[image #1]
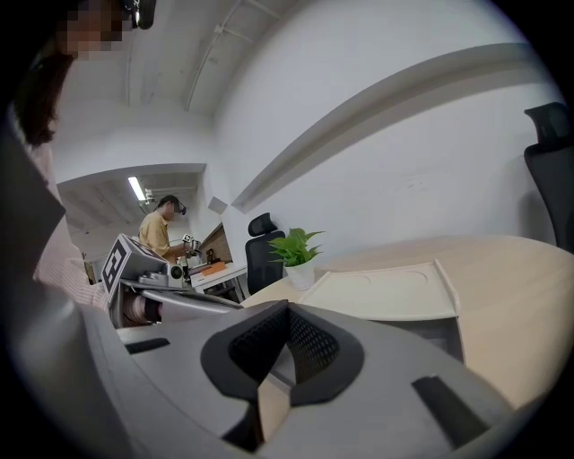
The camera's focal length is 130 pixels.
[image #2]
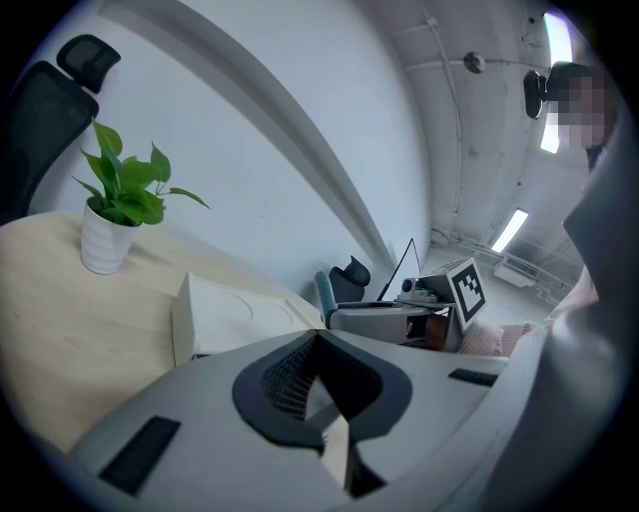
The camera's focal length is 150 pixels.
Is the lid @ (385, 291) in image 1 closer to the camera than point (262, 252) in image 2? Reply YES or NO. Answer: YES
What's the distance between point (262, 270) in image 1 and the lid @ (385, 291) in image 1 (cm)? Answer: 108.9
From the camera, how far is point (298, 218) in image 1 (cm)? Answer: 105.2
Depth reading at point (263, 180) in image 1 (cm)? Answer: 120.3
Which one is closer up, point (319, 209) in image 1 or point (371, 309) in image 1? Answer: point (371, 309) in image 1
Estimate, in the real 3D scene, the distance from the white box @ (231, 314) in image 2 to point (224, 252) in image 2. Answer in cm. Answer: 60.6
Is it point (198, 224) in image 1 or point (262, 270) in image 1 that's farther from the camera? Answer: point (198, 224) in image 1
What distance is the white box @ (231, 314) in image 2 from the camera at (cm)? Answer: 19.8
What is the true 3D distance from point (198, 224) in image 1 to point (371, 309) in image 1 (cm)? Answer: 462.2
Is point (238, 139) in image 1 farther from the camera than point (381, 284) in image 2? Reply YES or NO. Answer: NO
